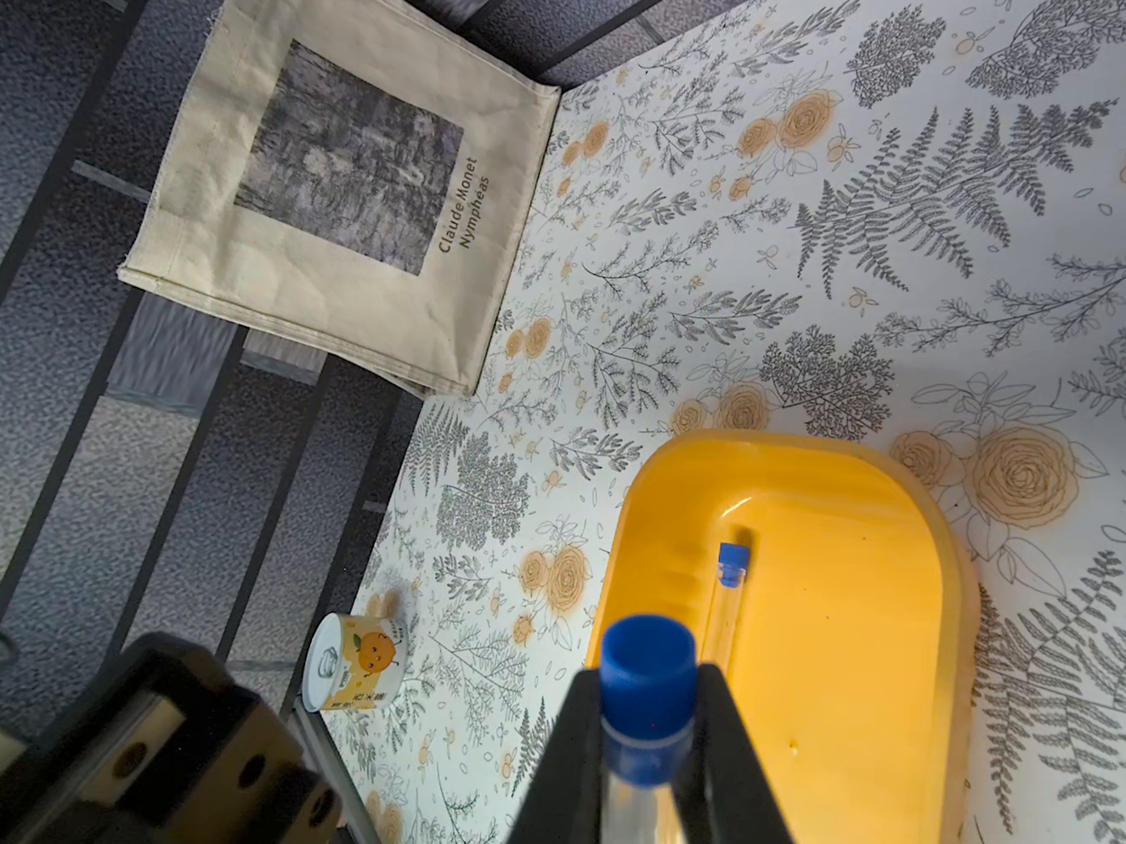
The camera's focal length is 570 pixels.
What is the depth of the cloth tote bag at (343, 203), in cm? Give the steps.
True size ≈ 34.6 cm
Opposite edges: (292, 340), (416, 12)
Apparent size = √((416 - 292)² + (340 - 12)²) = 351 px
Distance from the camera = focal length · true size / apparent size = 570 · 34.6 / 351 = 56.2 cm
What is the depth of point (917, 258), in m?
0.297
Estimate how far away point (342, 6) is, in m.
0.566
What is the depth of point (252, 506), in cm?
63.3
